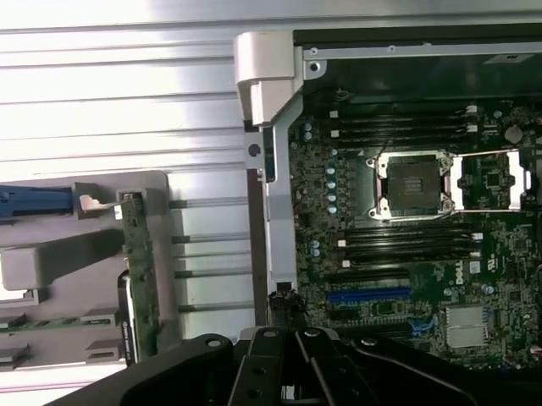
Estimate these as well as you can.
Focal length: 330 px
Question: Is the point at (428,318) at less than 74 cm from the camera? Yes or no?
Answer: yes

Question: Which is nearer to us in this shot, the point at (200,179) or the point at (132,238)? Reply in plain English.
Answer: Between the point at (132,238) and the point at (200,179), the nearer to the camera turns out to be the point at (132,238).

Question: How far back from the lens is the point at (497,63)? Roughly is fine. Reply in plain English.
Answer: From where the picture was taken, the point at (497,63) is about 25 cm away.

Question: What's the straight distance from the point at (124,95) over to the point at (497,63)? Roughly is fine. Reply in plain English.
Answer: The point at (124,95) and the point at (497,63) are 36 cm apart.

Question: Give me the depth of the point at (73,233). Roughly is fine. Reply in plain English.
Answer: The scene depth at the point at (73,233) is 37 cm.

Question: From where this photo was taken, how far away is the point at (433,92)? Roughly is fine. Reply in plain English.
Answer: The point at (433,92) appears at a camera distance of 34 cm.

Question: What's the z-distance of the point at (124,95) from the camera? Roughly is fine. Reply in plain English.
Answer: From the viewpoint of this photo, the point at (124,95) is 37 cm away.

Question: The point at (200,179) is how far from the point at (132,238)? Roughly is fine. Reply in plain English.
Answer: Measured point to point, the point at (132,238) and the point at (200,179) are 10 cm apart.

